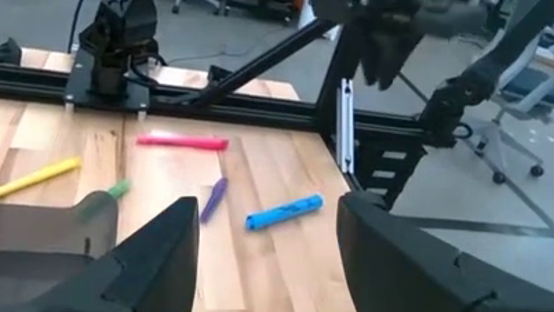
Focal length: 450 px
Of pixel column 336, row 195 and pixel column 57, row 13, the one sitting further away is pixel column 57, row 13.
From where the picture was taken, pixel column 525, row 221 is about eight feet away.
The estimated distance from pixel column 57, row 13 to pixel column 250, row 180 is ten feet.
